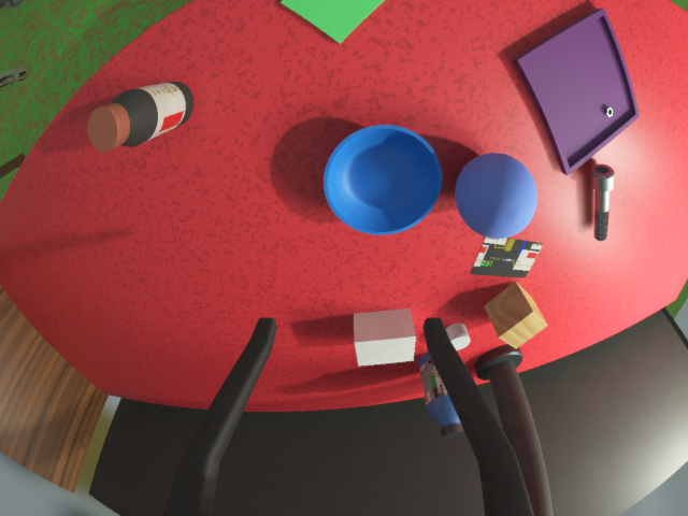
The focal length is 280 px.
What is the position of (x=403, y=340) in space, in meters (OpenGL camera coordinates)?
(0.067, -0.093, -0.303)

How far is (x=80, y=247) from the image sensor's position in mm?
280

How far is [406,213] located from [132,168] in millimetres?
278

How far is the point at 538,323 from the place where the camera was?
0.917 ft

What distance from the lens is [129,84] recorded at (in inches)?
6.68

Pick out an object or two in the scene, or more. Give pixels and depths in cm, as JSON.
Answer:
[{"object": "cylinder", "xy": [458, 335], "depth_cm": 33.9}, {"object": "card", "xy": [505, 257], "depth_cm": 28.6}, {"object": "block", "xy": [384, 337], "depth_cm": 30.5}, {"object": "ball", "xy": [496, 196], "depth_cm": 17.5}, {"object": "bowl", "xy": [383, 180], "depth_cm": 23.3}, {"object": "bottle", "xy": [140, 115], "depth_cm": 13.1}]

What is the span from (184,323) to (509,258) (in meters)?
0.447

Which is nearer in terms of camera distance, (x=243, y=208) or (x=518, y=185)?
(x=518, y=185)

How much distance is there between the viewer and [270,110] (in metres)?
0.200

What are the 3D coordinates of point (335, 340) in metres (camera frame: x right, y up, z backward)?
(-0.011, -0.113, -0.374)

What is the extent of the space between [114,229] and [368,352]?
0.349 metres

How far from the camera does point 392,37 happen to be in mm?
163

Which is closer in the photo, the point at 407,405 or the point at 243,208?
the point at 243,208

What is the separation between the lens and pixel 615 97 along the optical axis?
6.19 inches

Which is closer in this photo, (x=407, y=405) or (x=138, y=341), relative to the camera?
(x=138, y=341)

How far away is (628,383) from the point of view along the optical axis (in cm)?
37.0

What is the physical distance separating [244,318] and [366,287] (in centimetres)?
16.8

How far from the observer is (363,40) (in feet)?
0.545
